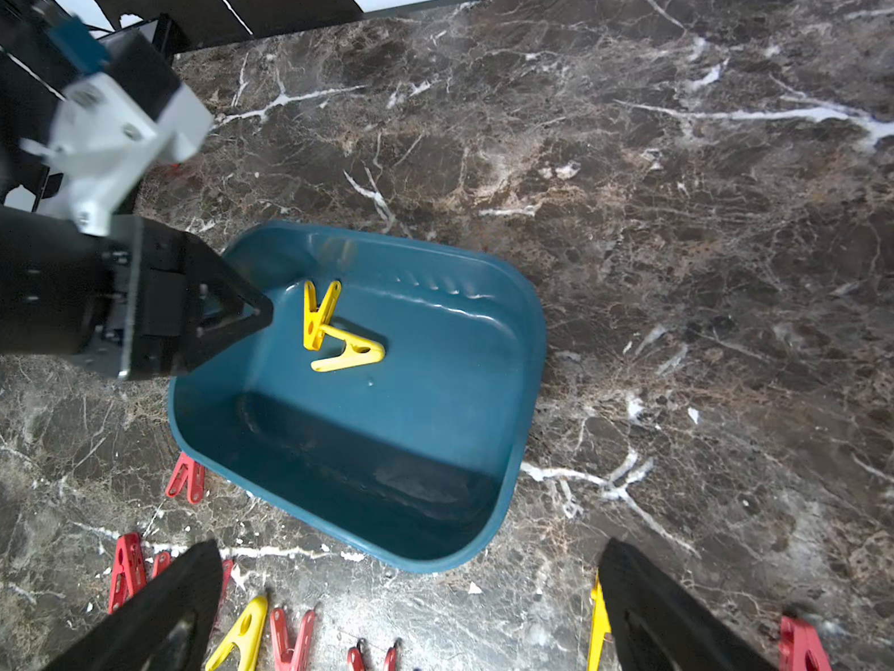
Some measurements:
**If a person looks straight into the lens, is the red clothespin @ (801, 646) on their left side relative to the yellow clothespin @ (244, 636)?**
Yes

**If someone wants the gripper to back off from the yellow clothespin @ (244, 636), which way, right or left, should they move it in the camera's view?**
Right

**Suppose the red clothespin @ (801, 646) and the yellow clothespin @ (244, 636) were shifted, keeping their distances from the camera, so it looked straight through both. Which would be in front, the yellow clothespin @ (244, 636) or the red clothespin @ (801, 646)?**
The red clothespin

